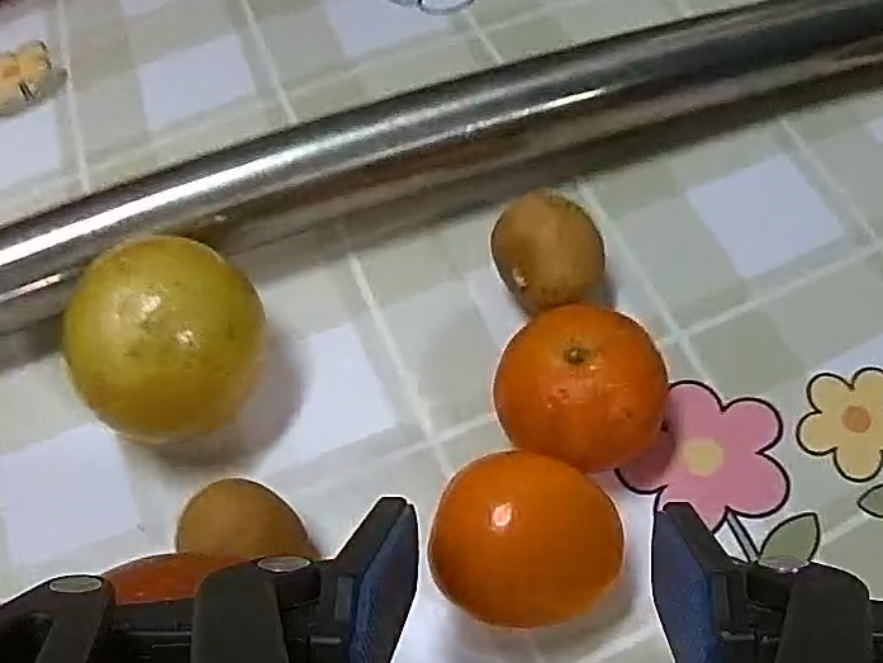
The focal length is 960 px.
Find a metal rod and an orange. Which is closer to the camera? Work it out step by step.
Metal rod: pixel (423, 140), depth ≈ 22.9 cm
Orange: pixel (530, 540), depth ≈ 16.9 cm
Comparison: 16.9 < 22.9
Closer: orange
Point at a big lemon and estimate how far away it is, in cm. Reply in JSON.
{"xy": [164, 328], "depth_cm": 18.4}
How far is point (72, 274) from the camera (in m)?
0.210
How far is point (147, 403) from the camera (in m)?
0.186
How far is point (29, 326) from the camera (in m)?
0.222
